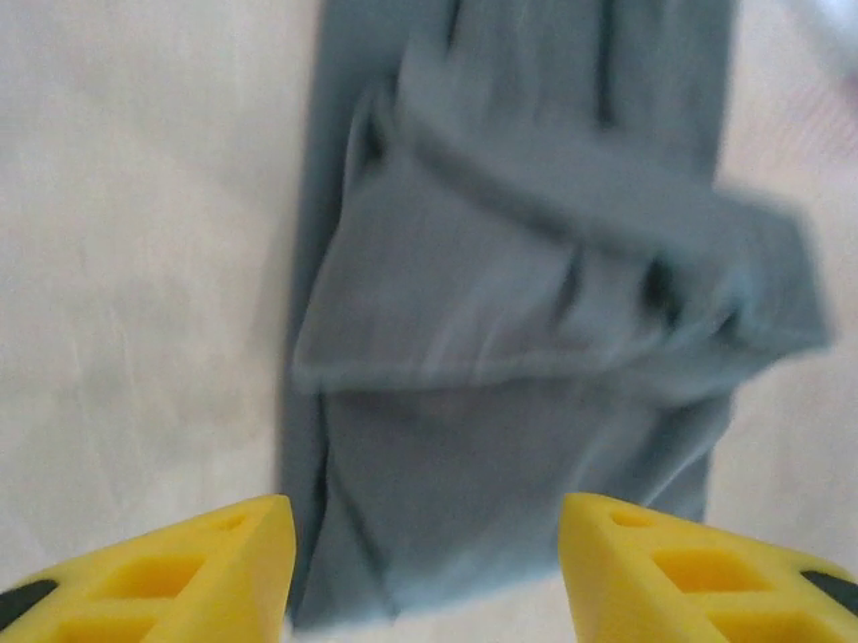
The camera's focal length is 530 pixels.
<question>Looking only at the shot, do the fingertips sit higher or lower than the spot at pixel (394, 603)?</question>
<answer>higher</answer>
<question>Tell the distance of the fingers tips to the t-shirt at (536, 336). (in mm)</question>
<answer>116</answer>
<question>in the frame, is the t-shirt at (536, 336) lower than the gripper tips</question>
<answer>no</answer>
